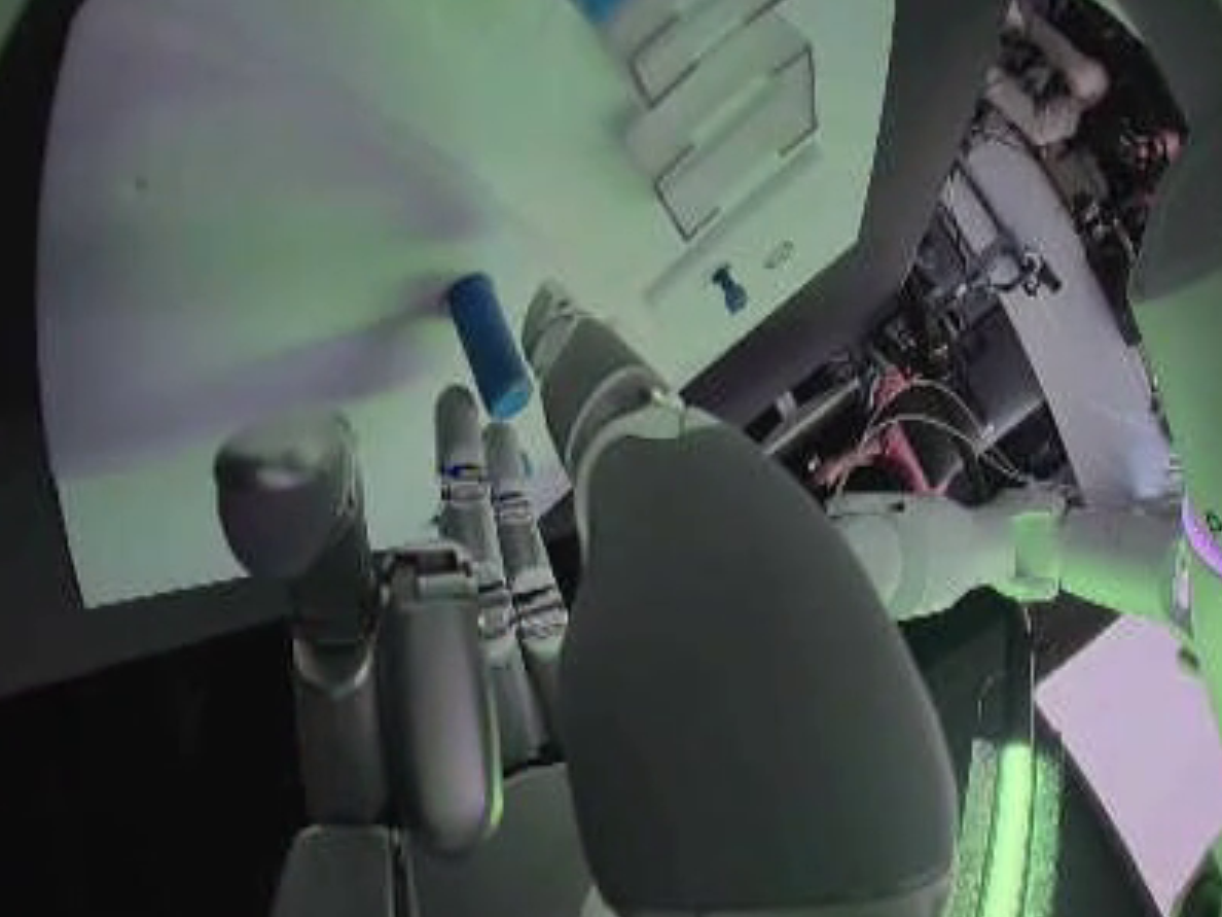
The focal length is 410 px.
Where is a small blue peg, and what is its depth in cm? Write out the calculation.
Location: (479, 341)
Edges: (464, 276), (515, 415)
Span in the image = √((515 − 464)² + (415 − 276)²) = 148 px
Actual span ≈ 4.5 cm
Depth = focal length × actual span / span in the image = 410 × 4.5 / 148 = 12.5 cm
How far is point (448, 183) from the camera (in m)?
0.099
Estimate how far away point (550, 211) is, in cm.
12.9
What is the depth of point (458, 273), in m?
0.127
